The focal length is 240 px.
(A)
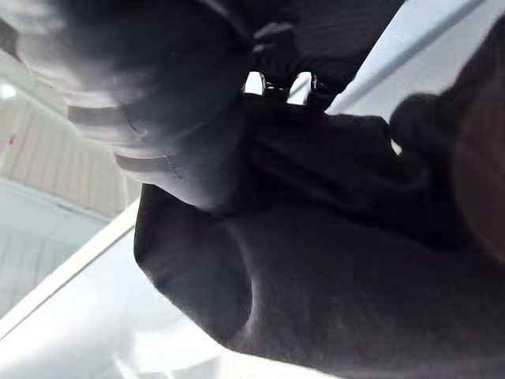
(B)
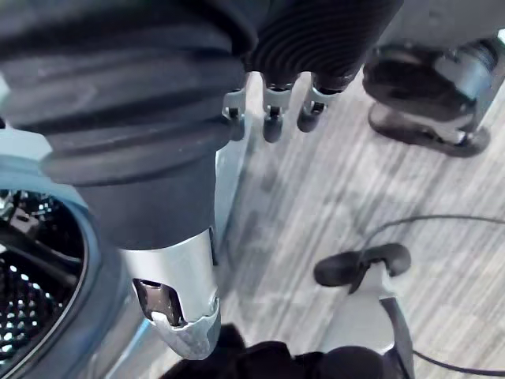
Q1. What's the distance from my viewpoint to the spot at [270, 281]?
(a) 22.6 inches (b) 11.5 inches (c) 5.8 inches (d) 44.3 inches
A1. (a) 22.6 inches

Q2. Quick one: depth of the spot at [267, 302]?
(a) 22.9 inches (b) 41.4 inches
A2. (a) 22.9 inches

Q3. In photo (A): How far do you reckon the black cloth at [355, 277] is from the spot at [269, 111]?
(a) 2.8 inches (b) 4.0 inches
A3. (a) 2.8 inches

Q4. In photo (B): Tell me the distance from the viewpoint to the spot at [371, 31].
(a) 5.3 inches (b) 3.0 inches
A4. (b) 3.0 inches

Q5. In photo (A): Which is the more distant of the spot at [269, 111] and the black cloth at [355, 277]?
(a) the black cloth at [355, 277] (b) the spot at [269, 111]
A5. (b) the spot at [269, 111]

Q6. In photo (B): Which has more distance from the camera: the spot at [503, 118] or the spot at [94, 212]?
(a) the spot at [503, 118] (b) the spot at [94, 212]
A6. (a) the spot at [503, 118]

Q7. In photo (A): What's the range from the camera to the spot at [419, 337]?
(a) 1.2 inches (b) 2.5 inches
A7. (b) 2.5 inches

